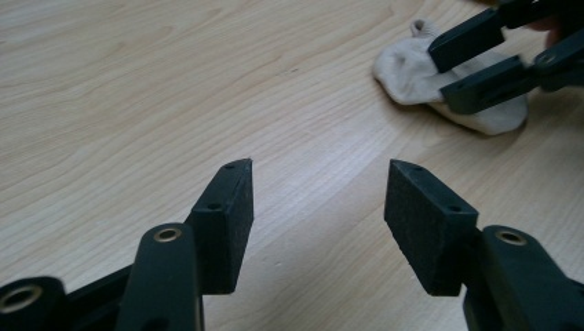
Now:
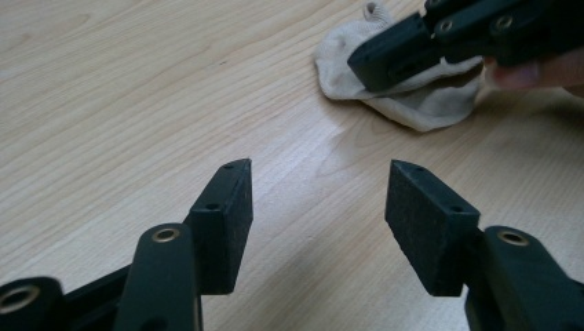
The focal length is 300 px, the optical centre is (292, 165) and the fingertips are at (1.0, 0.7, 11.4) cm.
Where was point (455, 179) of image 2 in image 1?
[517, 179]
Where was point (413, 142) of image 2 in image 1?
[477, 145]
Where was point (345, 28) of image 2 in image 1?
[398, 45]
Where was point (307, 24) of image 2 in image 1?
[367, 38]
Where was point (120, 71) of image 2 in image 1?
[204, 75]
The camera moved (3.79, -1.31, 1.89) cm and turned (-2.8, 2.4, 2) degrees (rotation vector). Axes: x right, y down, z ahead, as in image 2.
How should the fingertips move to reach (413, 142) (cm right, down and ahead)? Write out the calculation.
Match in image 1: (477, 145)
Lens distortion: small
Corrected for the turn = (477, 145) rotated by (2.8, -2.4, -2) degrees = (460, 125)
Disparity in x = 460 − 413 = 47 px
Pixels from centre = 460 − 292 = 168 px
Depth = (focal length × move right − pixels from centre × move ahead) ÷ disparity = (300 × 3.79 − 168 × 1.89) ÷ 47 = (1137 − 317.52) ÷ 47 = 819.48 ÷ 47 = 17.4 cm
Right of the camera = (x − centre x) × depth ÷ focal length = (413 − 292) × 17.4 ÷ 300 = 7.0 cm
Down from the camera = (y − centre y) × depth ÷ focal length = (142 − 165) × 17.4 ÷ 300 = -1.3 cm
Offset = (right, down, depth) − fingertips = (7.0, -1.3, 17.4) − (1.0, 0.7, 11.4) = (6.0, -2.0, 6.0) cm
Would closing now pinch that exact spot? no
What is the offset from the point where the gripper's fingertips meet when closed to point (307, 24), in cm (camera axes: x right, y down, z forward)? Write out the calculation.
Match in image 1: (367, 38)
Lens distortion: small
Corrected for the turn = (367, 38) rotated by (2.8, -2.4, -2) degrees = (351, 19)
Disparity in x = 351 − 307 = 44 px
Pixels from centre = 351 − 292 = 59 px
Depth = (focal length × move right − pixels from centre × move ahead) ÷ disparity = (300 × 3.79 − 59 × 1.89) ÷ 44 = (1137 − 111.51) ÷ 44 = 1025.49 ÷ 44 = 23.3 cm
Right of the camera = (x − centre x) × depth ÷ focal length = (307 − 292) × 23.3 ÷ 300 = 1.2 cm
Down from the camera = (y − centre y) × depth ÷ focal length = (24 − 165) × 23.3 ÷ 300 = -11.0 cm
Offset = (right, down, depth) − fingertips = (1.2, -11.0, 23.3) − (1.0, 0.7, 11.4) = (0.2, -11.7, 11.9) cm
Would closing now pinch that exact spot? no
